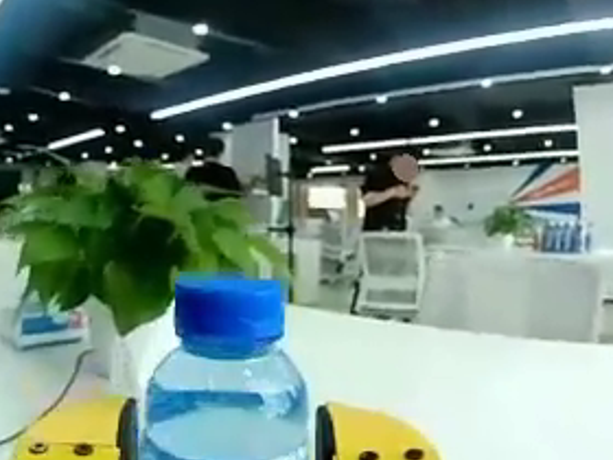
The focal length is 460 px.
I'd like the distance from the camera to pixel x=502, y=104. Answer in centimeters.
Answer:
Approx. 491.2 centimeters
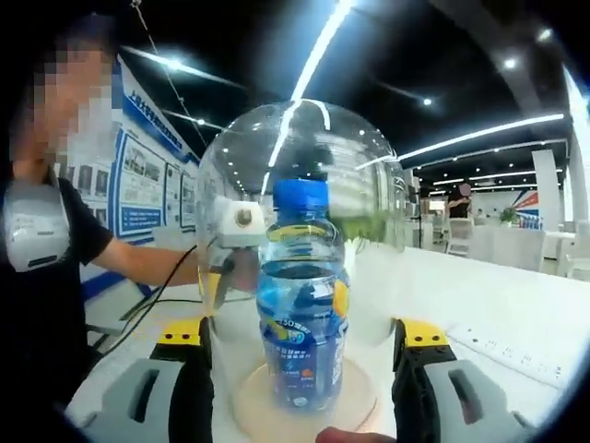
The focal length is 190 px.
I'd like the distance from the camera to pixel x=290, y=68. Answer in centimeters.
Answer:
Approx. 190.6 centimeters
